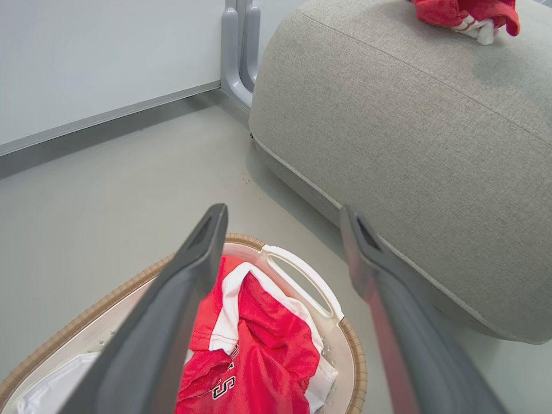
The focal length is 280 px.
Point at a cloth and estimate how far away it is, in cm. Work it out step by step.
Pixel: (473, 18)
Opposite edges: (424, 22), (518, 22)
Apparent span = 518 - 424 = 94 px
Physical span ~ 11.1 cm
Depth = focal length * physical span / apparent span = 280 * 11.1 / 94 = 33.1 cm
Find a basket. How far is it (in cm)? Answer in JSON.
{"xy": [82, 337], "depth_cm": 26.9}
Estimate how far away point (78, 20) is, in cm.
43.1
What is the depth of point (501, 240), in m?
0.317
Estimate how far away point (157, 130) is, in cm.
67.1
